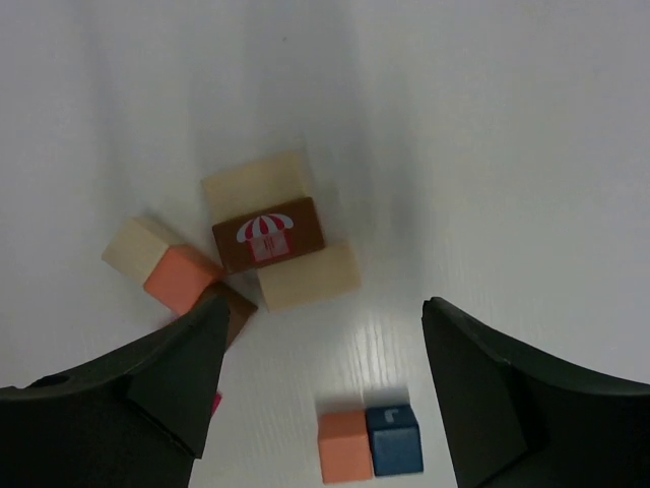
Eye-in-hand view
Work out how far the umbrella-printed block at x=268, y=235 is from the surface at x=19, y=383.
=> 20.0 cm.
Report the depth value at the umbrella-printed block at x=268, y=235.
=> 22.8 cm.
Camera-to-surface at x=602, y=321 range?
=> 25.6 cm.
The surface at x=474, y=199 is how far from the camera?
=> 25.3 cm.
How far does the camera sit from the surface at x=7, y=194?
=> 25.7 cm.
